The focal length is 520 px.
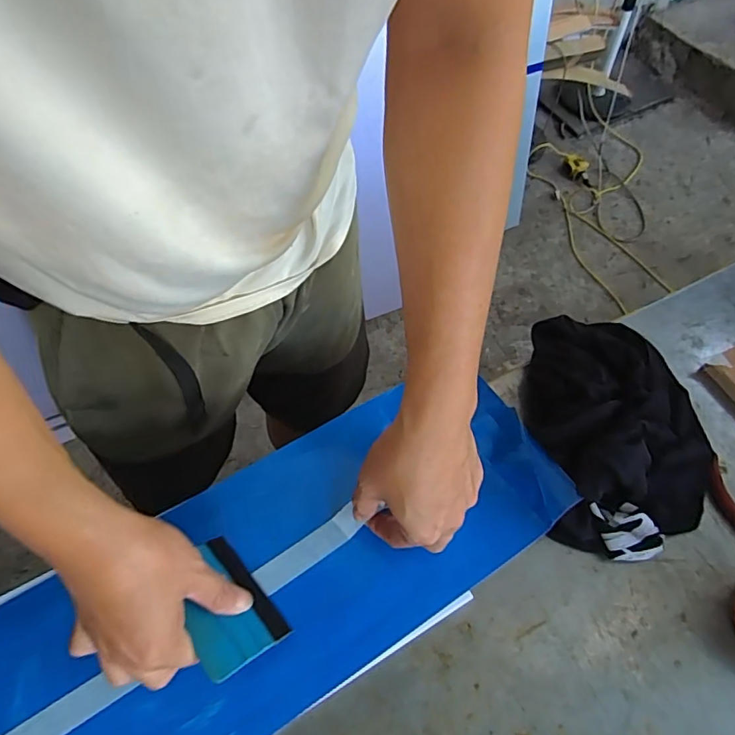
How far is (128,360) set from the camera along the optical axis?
1.584 ft

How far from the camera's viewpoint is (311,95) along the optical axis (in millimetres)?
277

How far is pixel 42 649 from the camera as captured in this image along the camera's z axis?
1.479 feet

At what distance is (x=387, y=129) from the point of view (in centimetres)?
33.5

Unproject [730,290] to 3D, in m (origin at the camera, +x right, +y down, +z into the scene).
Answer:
(0.433, -0.091, 0.599)

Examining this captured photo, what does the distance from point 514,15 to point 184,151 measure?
0.618 ft

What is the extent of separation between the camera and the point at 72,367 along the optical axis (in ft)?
1.588

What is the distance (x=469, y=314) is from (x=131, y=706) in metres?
0.385

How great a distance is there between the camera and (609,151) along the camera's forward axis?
71.26 inches

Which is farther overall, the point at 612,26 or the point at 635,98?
the point at 635,98

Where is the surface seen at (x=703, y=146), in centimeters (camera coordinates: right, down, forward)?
(124.8, -82.1, 187.1)

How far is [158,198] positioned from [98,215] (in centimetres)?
3.1

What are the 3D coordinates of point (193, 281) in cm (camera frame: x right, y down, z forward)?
(-11.7, -5.8, 35.4)

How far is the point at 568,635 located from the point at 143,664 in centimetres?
31.7

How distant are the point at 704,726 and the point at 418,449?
30.9 centimetres

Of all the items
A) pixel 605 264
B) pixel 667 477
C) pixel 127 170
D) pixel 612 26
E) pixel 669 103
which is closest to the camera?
pixel 127 170

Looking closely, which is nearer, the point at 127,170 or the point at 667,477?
the point at 127,170

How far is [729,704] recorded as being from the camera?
1.262ft

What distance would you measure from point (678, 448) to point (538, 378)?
13.8 centimetres

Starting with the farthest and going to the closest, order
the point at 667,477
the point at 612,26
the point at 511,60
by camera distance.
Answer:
the point at 612,26, the point at 667,477, the point at 511,60

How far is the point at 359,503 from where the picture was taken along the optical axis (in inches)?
15.71

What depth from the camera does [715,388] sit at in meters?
0.529

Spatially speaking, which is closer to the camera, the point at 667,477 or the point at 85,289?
the point at 85,289
